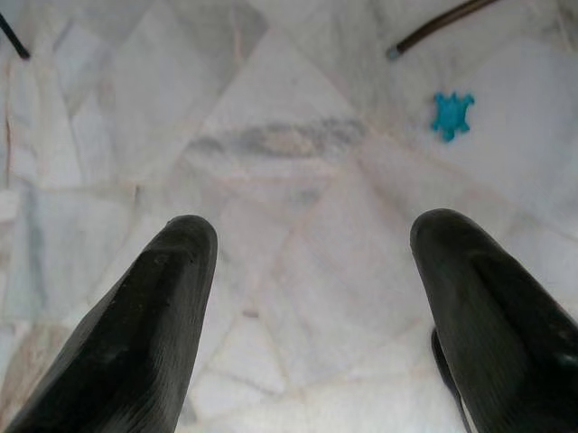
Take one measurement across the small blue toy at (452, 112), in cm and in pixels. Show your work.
Physical size: about 9.4 cm
Endpoints: (448, 142), (455, 93)
Apparent size = sqrt((455 - 448)^2 + (142 - 93)^2) = 49 px
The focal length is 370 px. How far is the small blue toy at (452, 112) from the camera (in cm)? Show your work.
Depth = focal length * physical size / apparent size = 370 * 9.4 / 49 = 71.0 cm
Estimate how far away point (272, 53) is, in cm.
81.5
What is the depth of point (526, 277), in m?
0.067
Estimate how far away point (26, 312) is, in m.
0.856
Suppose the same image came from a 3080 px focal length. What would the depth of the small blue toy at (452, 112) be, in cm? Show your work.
Depth = focal length * physical size / apparent size = 3080 * 9.4 / 49 = 590.9 cm
